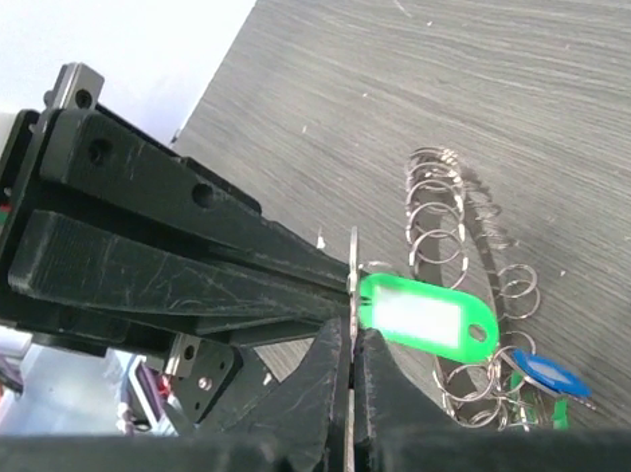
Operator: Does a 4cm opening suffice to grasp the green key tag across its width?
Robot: Yes.
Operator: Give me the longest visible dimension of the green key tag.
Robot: Around 4.5cm.
